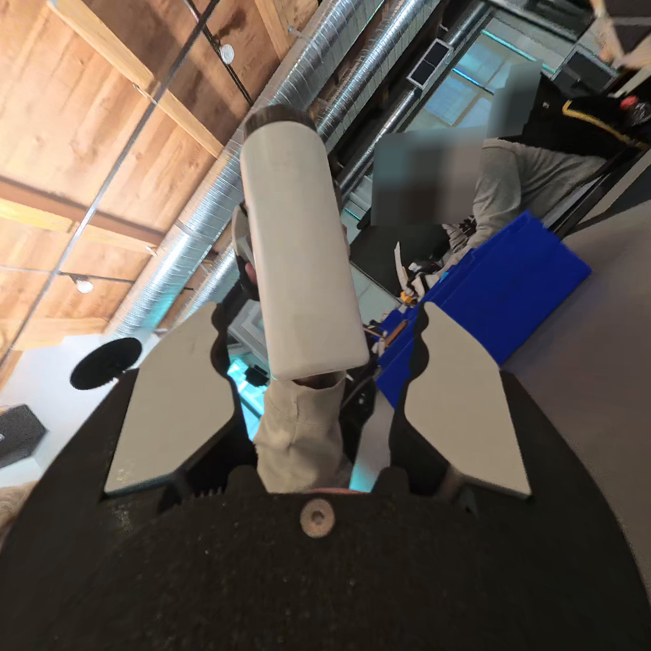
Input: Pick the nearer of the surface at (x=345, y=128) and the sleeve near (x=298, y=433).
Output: Between the surface at (x=345, y=128) and the sleeve near (x=298, y=433), the lens is nearest to the sleeve near (x=298, y=433).
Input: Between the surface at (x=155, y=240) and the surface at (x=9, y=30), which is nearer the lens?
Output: Depth-wise, of the surface at (x=9, y=30) and the surface at (x=155, y=240), the nearer is the surface at (x=9, y=30).
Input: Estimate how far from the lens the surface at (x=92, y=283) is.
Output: The camera is separated from the surface at (x=92, y=283) by 3.07m.
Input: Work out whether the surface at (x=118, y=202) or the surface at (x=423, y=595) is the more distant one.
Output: Of the surface at (x=118, y=202) and the surface at (x=423, y=595), the one sitting further away is the surface at (x=118, y=202).
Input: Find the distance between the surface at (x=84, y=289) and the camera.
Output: The range from the camera to the surface at (x=84, y=289) is 2.77m.
